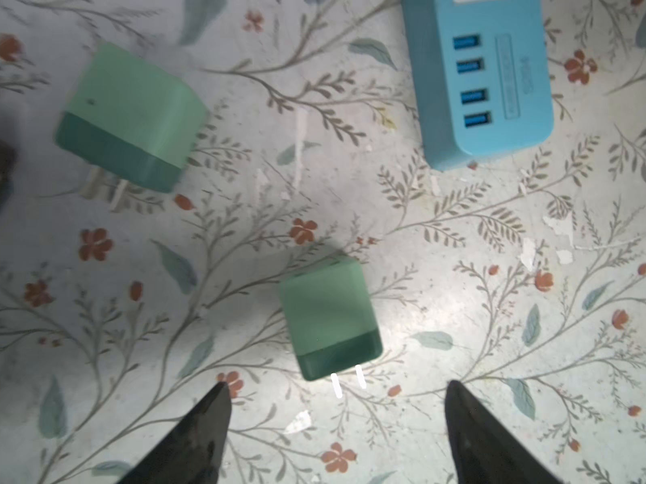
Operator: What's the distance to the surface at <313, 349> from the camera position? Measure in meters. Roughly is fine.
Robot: 0.13
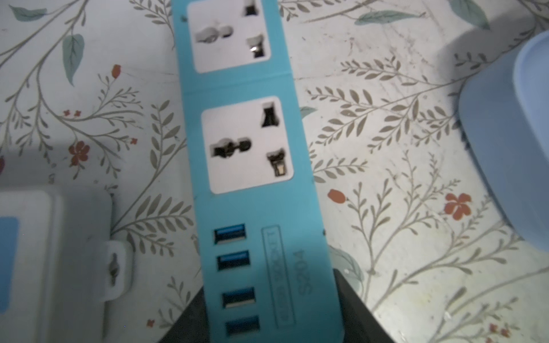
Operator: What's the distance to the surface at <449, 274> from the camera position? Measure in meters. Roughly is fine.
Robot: 0.10
